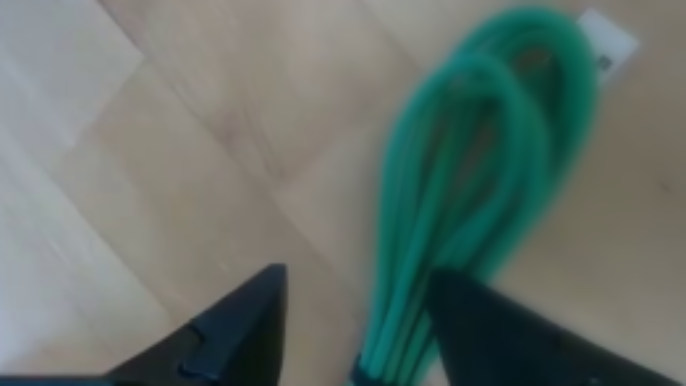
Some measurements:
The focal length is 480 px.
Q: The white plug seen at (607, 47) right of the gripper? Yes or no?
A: yes
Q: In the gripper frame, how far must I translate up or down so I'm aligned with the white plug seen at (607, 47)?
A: Looking through the wrist camera, the vertical separation between the gripper's forward line and the white plug seen at (607, 47) is 0.053 meters up.
